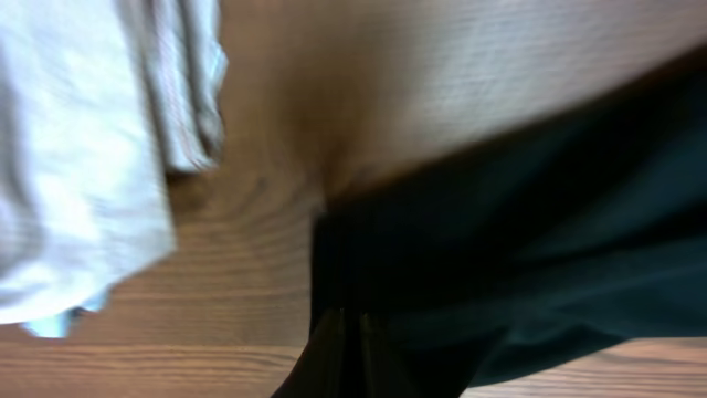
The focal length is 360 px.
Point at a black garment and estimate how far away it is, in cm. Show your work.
Pixel: (521, 259)
Edges: (495, 142), (549, 366)
Size in pixels = sqrt((549 - 495)**2 + (366 - 142)**2) = 230 px
Physical size ~ 13.3 cm
Depth = focal length * physical size / size in pixels = 360 * 13.3 / 230 = 20.8 cm
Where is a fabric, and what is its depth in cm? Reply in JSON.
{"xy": [90, 147], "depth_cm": 14.9}
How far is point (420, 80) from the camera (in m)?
0.183
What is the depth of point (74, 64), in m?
0.138
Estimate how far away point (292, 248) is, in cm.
22.4
